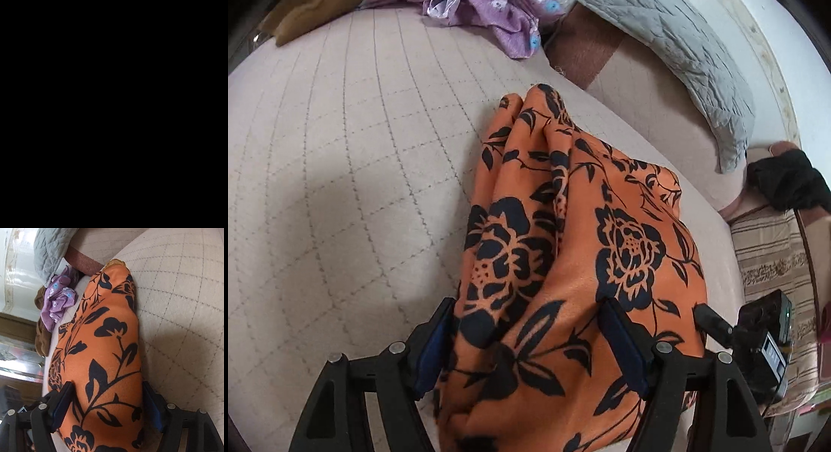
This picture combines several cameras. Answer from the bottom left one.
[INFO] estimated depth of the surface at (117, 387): 8 cm
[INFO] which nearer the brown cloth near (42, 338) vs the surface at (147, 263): The surface at (147, 263)
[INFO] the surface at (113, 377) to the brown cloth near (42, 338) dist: 63 cm
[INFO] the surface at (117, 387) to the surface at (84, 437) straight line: 6 cm
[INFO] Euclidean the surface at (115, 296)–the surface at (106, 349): 7 cm
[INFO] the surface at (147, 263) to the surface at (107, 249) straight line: 24 cm
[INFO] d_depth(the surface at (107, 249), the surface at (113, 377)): 23 cm
